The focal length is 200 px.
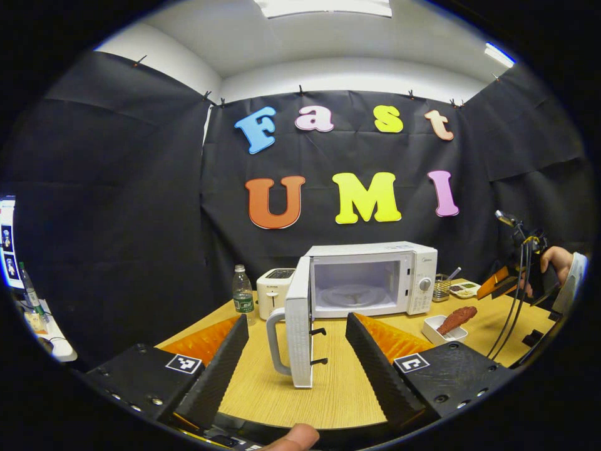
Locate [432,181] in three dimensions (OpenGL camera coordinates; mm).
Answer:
(721, 276, -895)

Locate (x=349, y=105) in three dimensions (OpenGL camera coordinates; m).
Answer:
(0.298, 0.839, -1.000)

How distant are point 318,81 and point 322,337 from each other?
1.648 metres

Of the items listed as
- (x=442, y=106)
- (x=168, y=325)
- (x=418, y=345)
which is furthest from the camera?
(x=442, y=106)

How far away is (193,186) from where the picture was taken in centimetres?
88.9

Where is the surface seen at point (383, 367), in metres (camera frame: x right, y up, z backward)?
(0.040, -0.077, -0.066)

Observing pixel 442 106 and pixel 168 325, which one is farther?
pixel 442 106

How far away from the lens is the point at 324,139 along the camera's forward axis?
1.004 m

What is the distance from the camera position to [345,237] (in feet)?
3.123

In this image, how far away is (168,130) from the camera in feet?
2.421

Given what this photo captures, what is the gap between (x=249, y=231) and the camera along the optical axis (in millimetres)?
967

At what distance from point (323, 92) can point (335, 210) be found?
90.2 cm

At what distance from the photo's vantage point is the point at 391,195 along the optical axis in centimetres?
94.0

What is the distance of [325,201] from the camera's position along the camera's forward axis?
975 millimetres

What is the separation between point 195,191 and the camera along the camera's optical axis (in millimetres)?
903

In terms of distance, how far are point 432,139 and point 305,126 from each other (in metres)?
0.768

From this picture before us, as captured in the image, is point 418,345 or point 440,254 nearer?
point 418,345

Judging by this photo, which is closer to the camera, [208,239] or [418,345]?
[418,345]

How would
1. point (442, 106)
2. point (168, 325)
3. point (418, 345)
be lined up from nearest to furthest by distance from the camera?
point (418, 345)
point (168, 325)
point (442, 106)

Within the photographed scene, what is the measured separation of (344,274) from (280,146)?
817 millimetres

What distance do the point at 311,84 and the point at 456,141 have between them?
3.532 feet

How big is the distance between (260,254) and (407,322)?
729 millimetres

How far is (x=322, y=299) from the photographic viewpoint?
60.4 cm
